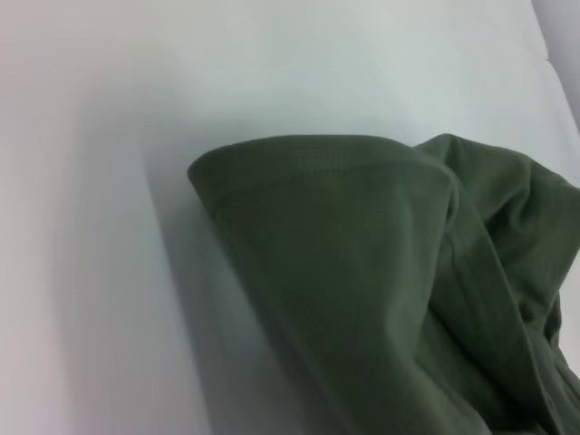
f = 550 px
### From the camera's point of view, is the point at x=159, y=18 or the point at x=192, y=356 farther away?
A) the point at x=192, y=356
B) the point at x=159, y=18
B) the point at x=159, y=18

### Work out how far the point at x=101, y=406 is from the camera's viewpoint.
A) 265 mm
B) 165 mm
B) 165 mm

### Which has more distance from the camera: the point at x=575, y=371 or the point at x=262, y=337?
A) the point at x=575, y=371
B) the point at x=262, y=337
A) the point at x=575, y=371

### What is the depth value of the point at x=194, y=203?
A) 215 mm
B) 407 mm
A) 215 mm

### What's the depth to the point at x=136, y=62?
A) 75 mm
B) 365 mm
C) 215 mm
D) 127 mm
C) 215 mm

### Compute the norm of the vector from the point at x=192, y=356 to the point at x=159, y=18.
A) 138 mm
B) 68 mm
A) 138 mm

